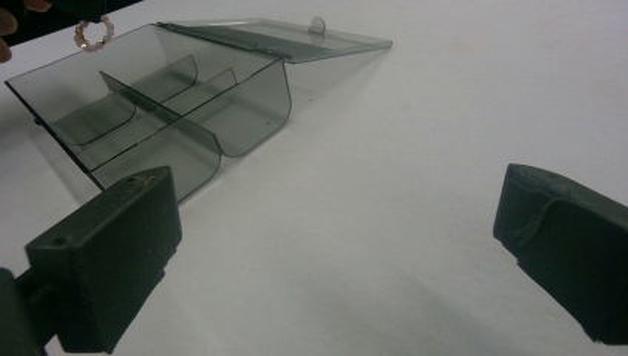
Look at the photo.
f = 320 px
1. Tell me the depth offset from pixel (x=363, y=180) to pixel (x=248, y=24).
8.3 inches
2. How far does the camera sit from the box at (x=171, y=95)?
10.9 inches
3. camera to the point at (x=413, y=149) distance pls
7.3 inches
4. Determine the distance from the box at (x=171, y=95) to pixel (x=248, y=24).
6.4 inches
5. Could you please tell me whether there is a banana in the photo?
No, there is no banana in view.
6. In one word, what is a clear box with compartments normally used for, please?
Storage
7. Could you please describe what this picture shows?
A beaded ring-shaped item is held above an open, see-through box with divided compartments on a white surface, with two dark gripper jaws in the foreground.
